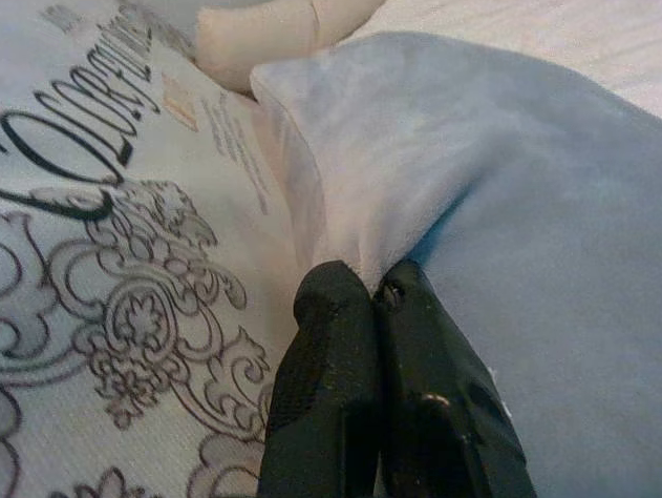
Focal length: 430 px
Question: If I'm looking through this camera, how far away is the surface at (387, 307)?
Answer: 3.1 inches

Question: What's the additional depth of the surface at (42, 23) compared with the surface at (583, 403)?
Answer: 9.1 inches

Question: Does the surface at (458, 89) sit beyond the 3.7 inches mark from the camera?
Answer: Yes

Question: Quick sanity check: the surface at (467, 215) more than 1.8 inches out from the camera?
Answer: Yes

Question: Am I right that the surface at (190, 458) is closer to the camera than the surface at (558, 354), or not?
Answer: No

